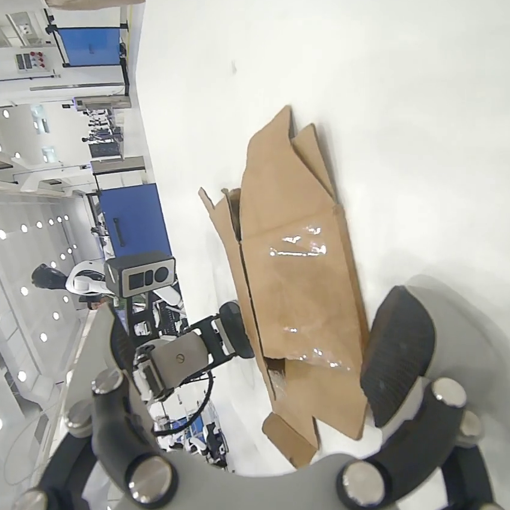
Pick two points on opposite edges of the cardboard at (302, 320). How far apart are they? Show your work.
Physical size ≈ 18.7 cm
Endpoints: (253, 136), (331, 425)
Size in pixels = sqrt((331 - 253)^2 + (425 - 136)^2) = 299 px
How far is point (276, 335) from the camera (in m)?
0.192
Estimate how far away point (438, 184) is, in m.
0.093
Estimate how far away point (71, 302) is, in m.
6.771
